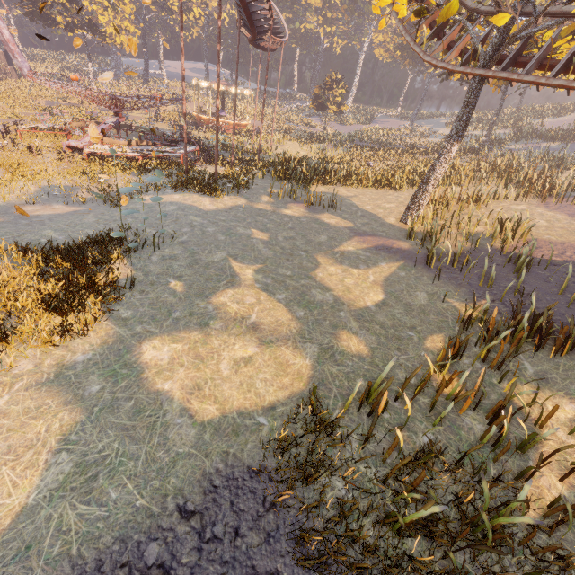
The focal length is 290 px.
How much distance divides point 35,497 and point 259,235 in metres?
9.72

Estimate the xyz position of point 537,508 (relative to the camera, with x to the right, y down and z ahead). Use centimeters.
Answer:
(418, 370, 481)

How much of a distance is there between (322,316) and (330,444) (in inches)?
142

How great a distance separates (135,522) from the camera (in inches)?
154

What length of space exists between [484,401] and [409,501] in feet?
11.5

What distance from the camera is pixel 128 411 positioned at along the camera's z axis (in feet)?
16.8

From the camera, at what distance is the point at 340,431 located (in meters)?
5.45

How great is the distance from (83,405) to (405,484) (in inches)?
221

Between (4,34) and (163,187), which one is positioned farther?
(4,34)

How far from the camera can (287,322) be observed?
774cm

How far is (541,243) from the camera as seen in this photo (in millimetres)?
12305

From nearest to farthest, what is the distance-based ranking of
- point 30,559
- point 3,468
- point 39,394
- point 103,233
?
point 30,559
point 3,468
point 39,394
point 103,233

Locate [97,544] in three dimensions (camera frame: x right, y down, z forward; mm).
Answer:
(-2424, 3284, 3668)

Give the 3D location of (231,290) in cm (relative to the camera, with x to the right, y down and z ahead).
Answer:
(-166, 9, 852)

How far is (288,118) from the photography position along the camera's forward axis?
54062mm

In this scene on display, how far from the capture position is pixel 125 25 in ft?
136

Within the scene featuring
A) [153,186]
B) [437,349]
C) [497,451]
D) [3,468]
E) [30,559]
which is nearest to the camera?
[30,559]

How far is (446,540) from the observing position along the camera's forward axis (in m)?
4.12

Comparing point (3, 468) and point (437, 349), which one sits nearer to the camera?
point (3, 468)

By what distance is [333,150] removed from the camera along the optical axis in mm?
32469

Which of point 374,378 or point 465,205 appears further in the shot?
point 465,205

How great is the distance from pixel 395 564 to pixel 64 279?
9267 millimetres

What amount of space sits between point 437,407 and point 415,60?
196 ft
